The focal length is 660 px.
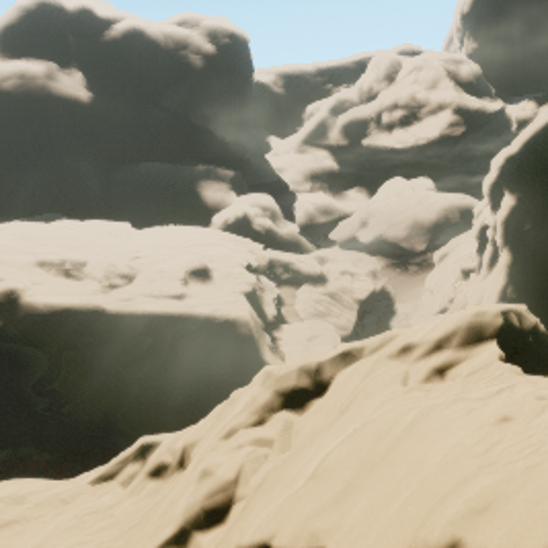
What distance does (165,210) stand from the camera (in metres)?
73.4

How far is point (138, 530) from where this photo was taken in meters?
15.1

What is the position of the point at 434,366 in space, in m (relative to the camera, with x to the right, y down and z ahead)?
(3.54, 2.00, 13.97)

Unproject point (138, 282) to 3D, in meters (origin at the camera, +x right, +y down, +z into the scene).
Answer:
(-8.80, 0.48, 46.55)

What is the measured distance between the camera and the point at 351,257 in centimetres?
6580

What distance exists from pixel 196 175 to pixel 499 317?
6534 cm

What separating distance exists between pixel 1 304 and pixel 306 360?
31295 millimetres

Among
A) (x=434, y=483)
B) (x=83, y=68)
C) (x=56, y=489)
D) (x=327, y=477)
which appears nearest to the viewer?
(x=434, y=483)

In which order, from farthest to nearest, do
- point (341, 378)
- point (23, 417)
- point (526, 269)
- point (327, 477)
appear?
point (23, 417) → point (526, 269) → point (341, 378) → point (327, 477)

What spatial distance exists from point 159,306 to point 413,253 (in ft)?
126

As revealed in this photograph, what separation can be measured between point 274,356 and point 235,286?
20.7 ft

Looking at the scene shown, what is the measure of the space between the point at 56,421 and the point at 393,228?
44.1 m

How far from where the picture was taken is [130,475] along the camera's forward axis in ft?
56.4

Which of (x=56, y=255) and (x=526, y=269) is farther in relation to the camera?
(x=56, y=255)

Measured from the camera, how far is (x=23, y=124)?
242 ft

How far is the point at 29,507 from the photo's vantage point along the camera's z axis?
17041 millimetres

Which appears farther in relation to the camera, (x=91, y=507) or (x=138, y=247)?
(x=138, y=247)

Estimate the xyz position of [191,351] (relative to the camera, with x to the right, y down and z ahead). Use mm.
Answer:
(-4748, 4776, 42109)

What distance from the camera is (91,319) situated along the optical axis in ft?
141

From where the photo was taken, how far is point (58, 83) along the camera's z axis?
252 feet

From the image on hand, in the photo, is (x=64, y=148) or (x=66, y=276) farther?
(x=64, y=148)

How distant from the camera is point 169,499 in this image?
15.0 metres

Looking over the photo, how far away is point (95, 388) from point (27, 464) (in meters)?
10.0
